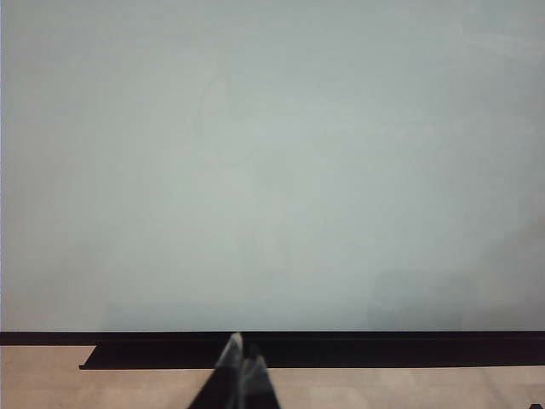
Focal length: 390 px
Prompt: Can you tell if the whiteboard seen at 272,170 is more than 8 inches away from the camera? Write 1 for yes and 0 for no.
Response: 1

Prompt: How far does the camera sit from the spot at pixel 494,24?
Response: 36 centimeters

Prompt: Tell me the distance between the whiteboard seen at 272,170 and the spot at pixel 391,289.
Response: 21 centimeters

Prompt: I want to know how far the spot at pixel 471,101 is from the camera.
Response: 39 centimeters

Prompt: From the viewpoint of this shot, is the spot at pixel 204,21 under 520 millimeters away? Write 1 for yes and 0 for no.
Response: 1

